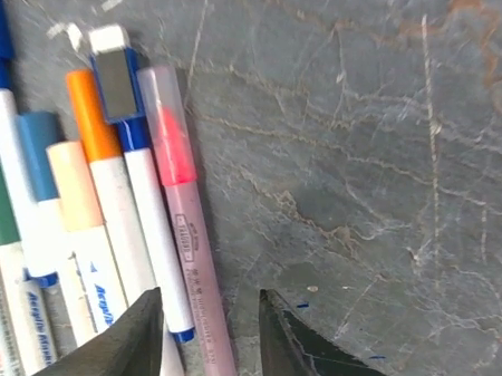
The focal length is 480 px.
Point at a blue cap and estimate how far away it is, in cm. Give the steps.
Position in the image: (39, 128)
Edge pixels: (35, 112), (53, 199)
Span in the image = √((53 - 35)² + (199 - 112)²) = 89 px
Real span ≈ 3.0 cm
Distance = focal length × real span / span in the image = 480 × 3.0 / 89 = 16.2 cm
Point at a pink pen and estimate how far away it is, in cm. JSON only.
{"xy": [157, 76], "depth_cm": 15.9}
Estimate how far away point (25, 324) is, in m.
0.18
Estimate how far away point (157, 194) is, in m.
0.17
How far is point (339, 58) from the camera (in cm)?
15.9
